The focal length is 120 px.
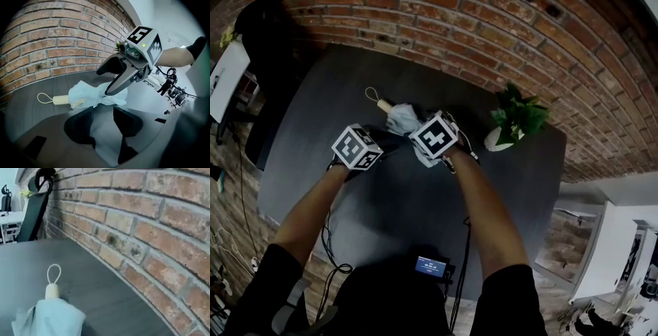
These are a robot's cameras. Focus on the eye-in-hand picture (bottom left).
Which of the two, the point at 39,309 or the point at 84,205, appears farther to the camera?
the point at 84,205

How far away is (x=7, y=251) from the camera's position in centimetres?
41.8

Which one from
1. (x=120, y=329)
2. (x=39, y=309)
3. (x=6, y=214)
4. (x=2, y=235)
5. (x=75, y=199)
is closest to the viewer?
(x=39, y=309)

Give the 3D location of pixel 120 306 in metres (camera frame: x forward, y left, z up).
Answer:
(0.293, -0.044, -0.129)

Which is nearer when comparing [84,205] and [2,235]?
[84,205]

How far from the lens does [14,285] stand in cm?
25.5

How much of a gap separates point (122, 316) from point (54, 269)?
24.7cm

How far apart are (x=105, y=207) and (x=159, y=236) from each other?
0.216m

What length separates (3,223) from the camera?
846 mm

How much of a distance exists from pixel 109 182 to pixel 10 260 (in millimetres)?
445

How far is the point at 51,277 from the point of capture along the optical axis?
1.074 feet

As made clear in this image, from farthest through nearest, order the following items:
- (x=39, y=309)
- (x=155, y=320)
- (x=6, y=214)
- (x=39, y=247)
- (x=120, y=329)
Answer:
(x=6, y=214), (x=39, y=247), (x=155, y=320), (x=120, y=329), (x=39, y=309)

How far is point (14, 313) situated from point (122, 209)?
0.405 metres

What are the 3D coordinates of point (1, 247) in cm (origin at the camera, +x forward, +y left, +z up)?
(44.2, 47.4, 5.1)

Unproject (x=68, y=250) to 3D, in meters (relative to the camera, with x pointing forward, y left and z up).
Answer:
(0.517, 0.151, 0.010)

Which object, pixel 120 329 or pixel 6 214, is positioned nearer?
pixel 120 329

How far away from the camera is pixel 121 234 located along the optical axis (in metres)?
0.405

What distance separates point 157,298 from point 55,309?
26.5cm

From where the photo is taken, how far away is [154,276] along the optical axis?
322mm

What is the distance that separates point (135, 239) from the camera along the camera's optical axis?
36.6cm

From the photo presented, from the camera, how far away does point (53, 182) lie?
784 millimetres

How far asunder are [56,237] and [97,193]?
49.9cm

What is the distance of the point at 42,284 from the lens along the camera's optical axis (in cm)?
29.1
